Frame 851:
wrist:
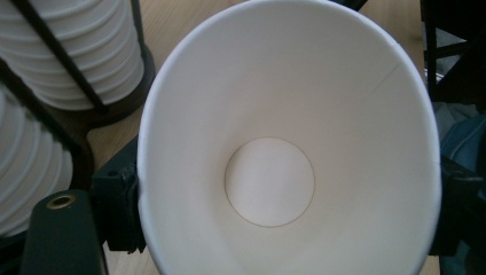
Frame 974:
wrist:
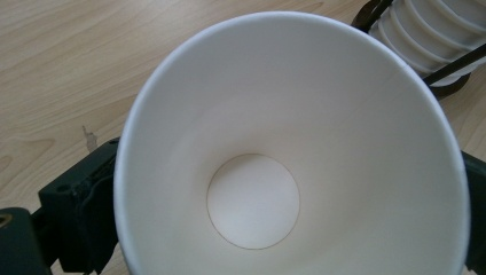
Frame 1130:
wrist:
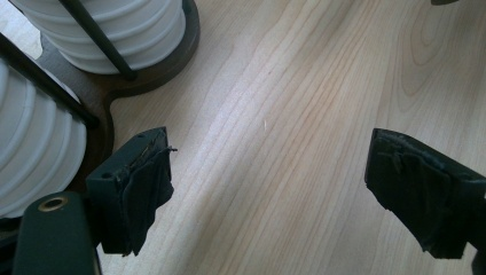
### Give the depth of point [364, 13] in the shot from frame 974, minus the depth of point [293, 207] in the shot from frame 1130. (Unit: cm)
6.9 cm

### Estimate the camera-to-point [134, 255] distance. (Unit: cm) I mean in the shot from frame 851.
Roughly 16.7 cm

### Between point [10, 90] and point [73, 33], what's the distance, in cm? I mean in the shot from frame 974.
Roughly 5.9 cm

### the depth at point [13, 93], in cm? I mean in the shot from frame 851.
Roughly 11.9 cm

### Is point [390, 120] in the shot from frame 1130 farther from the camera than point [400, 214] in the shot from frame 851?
Yep

